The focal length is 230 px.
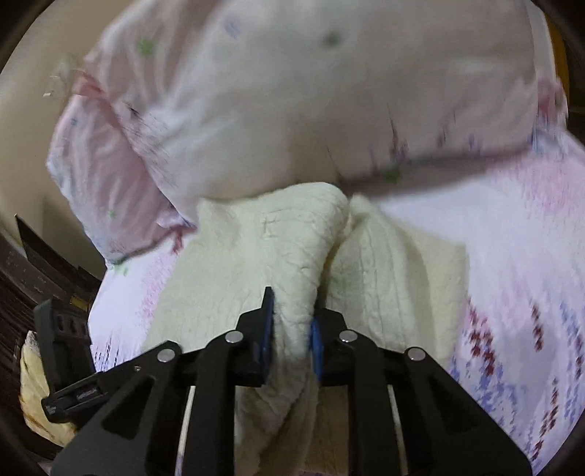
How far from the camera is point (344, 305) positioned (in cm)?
11.8

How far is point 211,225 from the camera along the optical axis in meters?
0.224

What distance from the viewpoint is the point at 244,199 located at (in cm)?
24.2

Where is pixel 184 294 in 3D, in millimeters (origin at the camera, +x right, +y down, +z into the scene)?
(-96, 49, 180)

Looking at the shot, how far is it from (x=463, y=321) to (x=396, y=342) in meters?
0.073

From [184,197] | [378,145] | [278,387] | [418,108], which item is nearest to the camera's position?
[278,387]

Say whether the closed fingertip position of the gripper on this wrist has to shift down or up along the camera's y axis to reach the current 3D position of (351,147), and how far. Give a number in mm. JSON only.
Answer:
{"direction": "up", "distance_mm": 114}

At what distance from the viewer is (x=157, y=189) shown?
1.119 ft

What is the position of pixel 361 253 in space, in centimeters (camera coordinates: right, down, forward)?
(4.3, 0.8, 13.4)

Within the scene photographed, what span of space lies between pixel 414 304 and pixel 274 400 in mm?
102

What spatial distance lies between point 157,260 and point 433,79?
18.11 inches

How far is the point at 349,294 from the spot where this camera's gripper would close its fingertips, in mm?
33

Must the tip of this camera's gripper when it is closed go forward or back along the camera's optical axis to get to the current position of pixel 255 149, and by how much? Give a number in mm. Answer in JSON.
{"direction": "forward", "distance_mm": 55}

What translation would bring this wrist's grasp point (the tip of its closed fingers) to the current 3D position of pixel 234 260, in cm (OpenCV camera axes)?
(-5.0, -1.9, 5.9)

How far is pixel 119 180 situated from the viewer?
29.4cm

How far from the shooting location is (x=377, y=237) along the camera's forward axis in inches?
5.48

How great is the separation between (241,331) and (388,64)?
0.175 meters

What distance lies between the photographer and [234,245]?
0.203m

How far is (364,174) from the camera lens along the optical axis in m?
0.212

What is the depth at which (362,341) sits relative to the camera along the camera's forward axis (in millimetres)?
74

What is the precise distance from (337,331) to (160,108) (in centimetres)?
26.8

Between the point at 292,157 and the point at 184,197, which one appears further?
the point at 184,197

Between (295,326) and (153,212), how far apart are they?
1.224ft

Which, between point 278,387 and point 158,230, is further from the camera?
point 158,230

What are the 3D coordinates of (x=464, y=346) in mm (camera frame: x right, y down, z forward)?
(121, 75, 109)

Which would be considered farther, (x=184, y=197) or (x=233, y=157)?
(x=184, y=197)

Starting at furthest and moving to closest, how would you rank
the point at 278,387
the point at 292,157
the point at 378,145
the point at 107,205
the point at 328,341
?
1. the point at 107,205
2. the point at 292,157
3. the point at 378,145
4. the point at 278,387
5. the point at 328,341
